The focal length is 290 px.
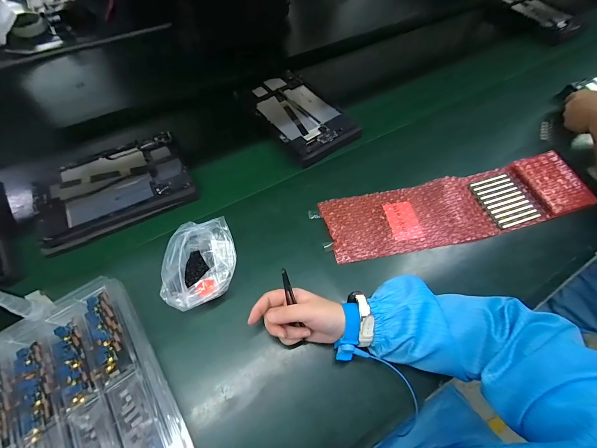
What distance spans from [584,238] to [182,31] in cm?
100.7

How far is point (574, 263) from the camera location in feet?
1.527

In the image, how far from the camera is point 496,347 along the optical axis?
315 mm

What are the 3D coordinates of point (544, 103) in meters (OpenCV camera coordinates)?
(0.575, -0.280, 0.667)

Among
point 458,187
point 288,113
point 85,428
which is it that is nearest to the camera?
point 85,428

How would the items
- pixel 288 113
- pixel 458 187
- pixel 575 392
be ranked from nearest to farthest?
pixel 575 392 < pixel 458 187 < pixel 288 113

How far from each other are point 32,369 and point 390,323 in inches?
16.95

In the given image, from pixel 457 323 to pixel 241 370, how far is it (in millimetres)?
273

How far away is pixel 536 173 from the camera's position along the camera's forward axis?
0.542 metres

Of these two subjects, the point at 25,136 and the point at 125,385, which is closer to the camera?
the point at 125,385

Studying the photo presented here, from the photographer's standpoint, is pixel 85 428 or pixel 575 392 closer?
pixel 575 392

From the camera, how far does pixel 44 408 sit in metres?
0.316

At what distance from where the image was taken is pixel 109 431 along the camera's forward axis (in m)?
0.298

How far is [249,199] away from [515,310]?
15.70 inches

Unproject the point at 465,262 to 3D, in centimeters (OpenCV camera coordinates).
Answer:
(26.5, 6.1, 45.3)

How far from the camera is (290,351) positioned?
14.95 inches

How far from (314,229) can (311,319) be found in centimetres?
17.5

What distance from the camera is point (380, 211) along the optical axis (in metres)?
0.490

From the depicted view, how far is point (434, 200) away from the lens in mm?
499

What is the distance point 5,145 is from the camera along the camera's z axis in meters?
0.771

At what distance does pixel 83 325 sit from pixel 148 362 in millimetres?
102

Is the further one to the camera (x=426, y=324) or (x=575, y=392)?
(x=426, y=324)

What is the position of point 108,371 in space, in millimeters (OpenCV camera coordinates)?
(-223, 173, 335)
